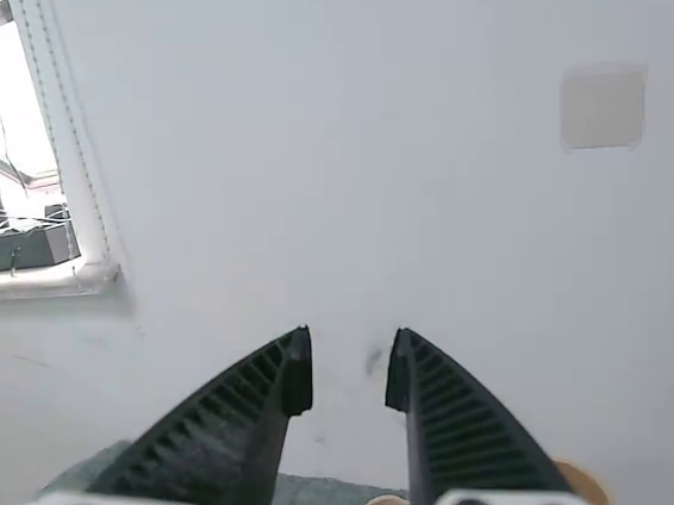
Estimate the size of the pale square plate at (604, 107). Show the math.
Actual size ≈ 6.3 cm
Edge pixels: (603, 62), (603, 147)
Size in pixels = 147 − 62 = 85 px
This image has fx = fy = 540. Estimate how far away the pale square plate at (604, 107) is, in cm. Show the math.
Distance = focal length × actual size ÷ size in pixels = 540 × 6.3 ÷ 85 = 40.0 cm
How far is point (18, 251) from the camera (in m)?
0.724
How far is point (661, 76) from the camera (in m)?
0.392
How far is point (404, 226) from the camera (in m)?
0.499
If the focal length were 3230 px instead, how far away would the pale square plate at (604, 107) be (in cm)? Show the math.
Distance = focal length × actual size ÷ size in pixels = 3230 × 6.3 ÷ 85 = 239.4 cm
